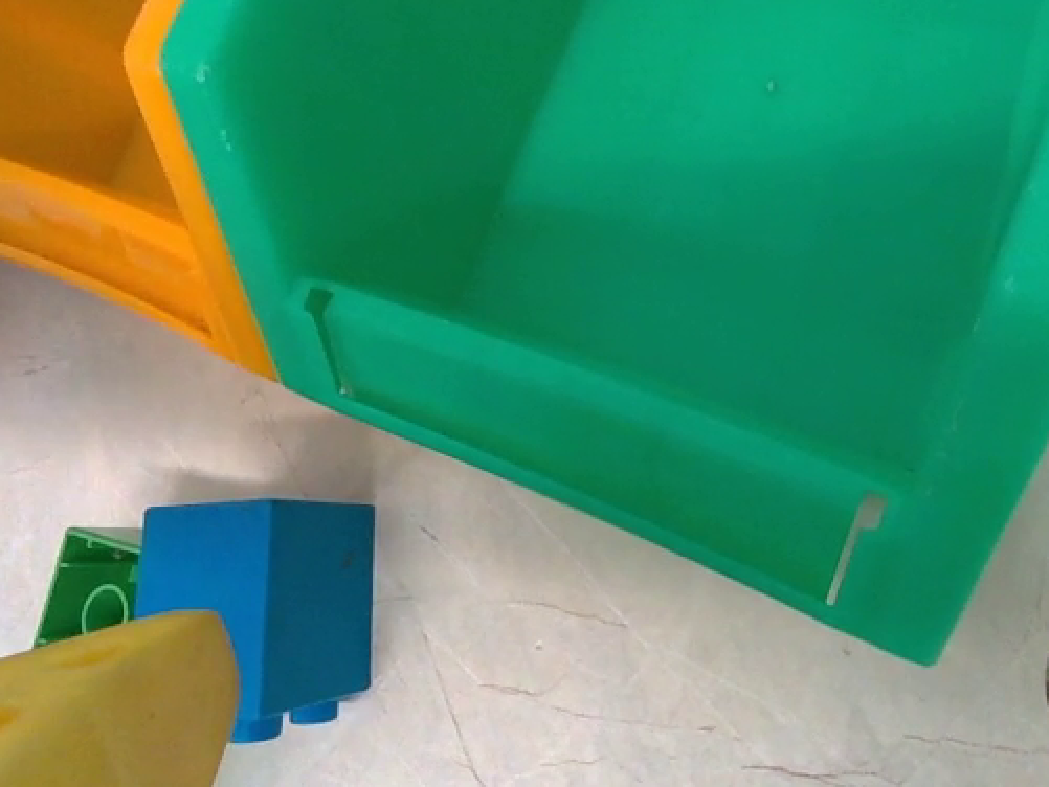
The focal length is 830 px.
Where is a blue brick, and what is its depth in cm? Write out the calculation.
Location: (281, 568)
Edges: (255, 501), (255, 739)
Apparent size = 739 - 501 = 238 px
True size ≈ 4.3 cm
Depth = focal length · true size / apparent size = 830 · 4.3 / 238 = 15.0 cm
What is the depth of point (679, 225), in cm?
16.6
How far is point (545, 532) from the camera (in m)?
0.165
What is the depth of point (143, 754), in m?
0.078
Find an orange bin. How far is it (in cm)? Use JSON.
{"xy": [76, 197], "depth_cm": 16.6}
